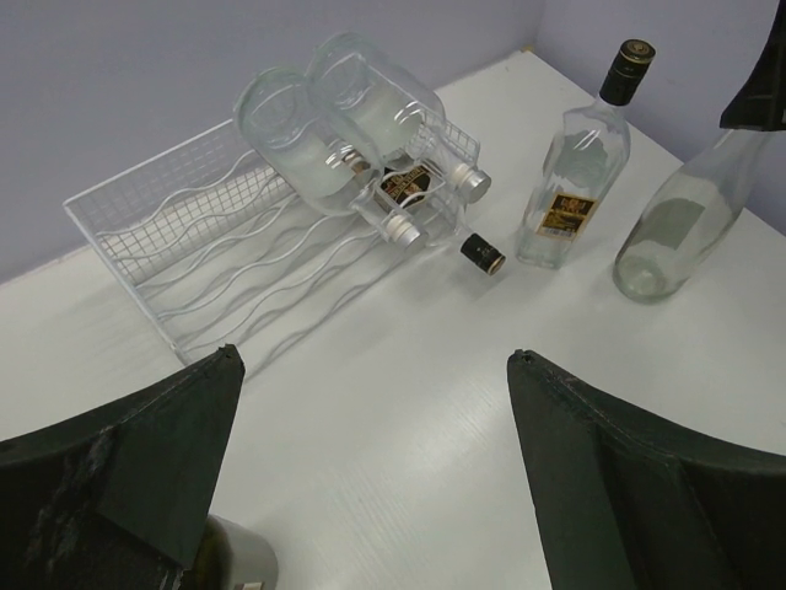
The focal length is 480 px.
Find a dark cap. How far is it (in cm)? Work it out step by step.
Location: (634, 58)
Endpoints: (612, 64), (641, 79)
Span in the image = √((641 − 612)² + (79 − 64)²) = 33 px
True span ≈ 2.8 cm
Depth = focal length × true span / span in the image = 480 × 2.8 / 33 = 40.7 cm
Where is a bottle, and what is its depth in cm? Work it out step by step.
Location: (587, 154)
Endpoints: (554, 138), (622, 169)
Span in the image = √((622 − 554)² + (169 − 138)²) = 75 px
True span ≈ 7.2 cm
Depth = focal length × true span / span in the image = 480 × 7.2 / 75 = 46.1 cm
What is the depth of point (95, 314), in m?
0.551
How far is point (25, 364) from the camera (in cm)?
51.7
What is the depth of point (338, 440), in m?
0.494
